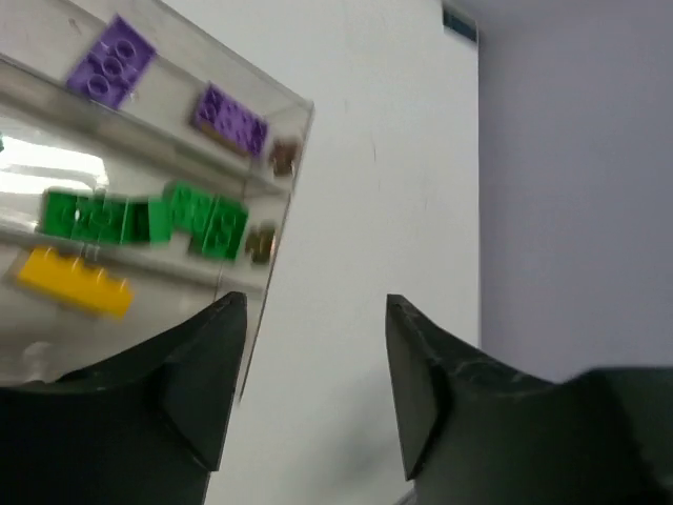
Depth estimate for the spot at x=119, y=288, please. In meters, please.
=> 0.270 m
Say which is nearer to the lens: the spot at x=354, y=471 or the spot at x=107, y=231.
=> The spot at x=107, y=231
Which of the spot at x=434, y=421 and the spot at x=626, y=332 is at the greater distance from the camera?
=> The spot at x=626, y=332
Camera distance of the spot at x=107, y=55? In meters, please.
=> 0.272 m
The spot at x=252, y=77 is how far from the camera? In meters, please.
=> 0.373 m
